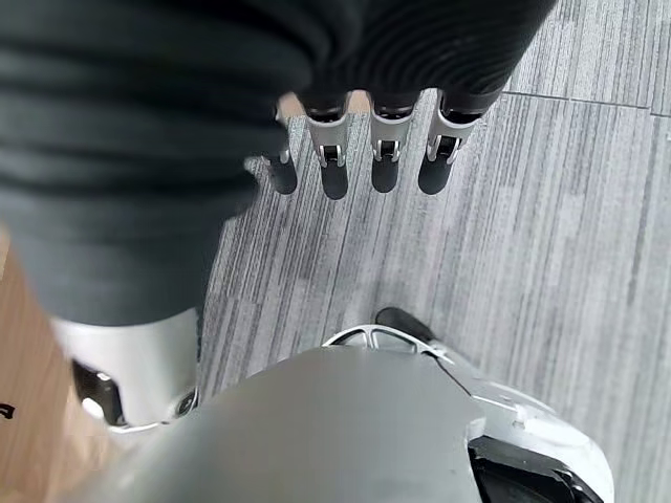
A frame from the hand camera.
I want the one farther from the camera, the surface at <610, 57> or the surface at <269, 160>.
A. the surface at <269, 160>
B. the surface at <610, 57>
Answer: B.
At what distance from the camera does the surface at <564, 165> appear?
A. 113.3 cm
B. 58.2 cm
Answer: B.
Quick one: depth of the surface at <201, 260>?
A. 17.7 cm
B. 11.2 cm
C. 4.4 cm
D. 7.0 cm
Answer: D.
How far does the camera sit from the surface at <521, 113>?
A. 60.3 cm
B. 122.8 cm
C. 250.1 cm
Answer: A.
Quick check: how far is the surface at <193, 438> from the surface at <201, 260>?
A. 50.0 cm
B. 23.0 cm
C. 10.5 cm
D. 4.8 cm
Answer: D.
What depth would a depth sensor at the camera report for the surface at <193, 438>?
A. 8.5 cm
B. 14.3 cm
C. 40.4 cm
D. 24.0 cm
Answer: A.
